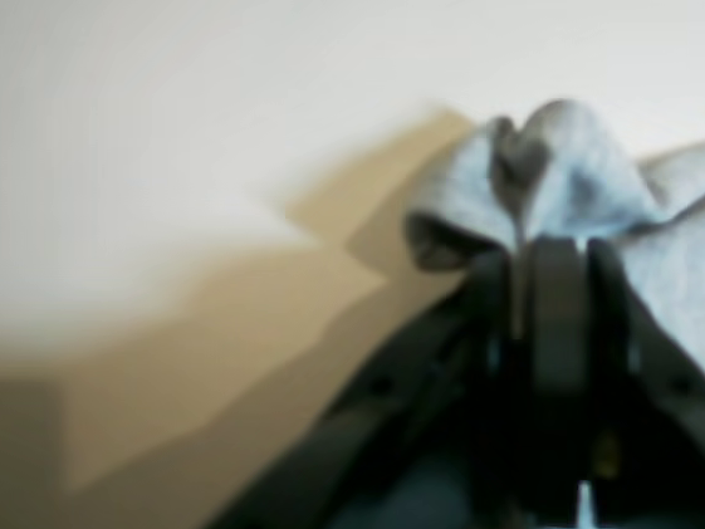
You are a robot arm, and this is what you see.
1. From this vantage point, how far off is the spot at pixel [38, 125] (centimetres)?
Around 12.5 cm.
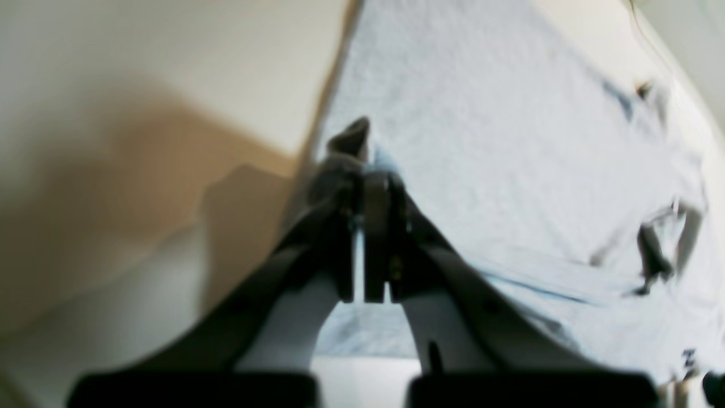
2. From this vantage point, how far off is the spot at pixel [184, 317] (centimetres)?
Around 13.5 cm.
